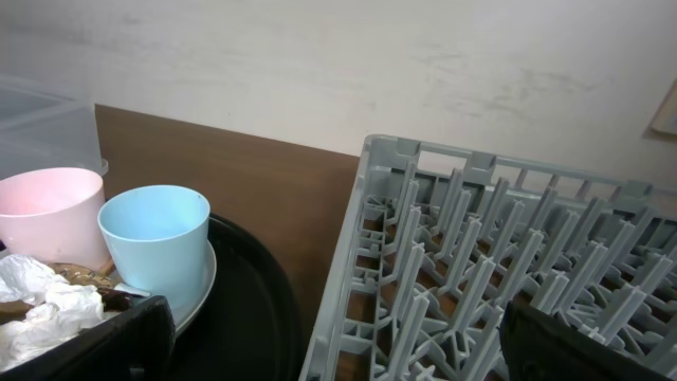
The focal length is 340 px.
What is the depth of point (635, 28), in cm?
45.8
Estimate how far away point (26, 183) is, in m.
0.28
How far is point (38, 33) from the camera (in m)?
0.67
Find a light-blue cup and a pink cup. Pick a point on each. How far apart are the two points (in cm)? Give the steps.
Light-blue cup: at (153, 218), depth ≈ 29.3 cm
Pink cup: at (53, 200), depth ≈ 29.2 cm
Offset in the image plane ≈ 8.8 cm
Depth offset = 29.3 − 29.2 = 0.1 cm
Straight-line distance = √(offset in the image plane² + depth offset²) = √(8.8² + 0.1²) = 8.8 cm
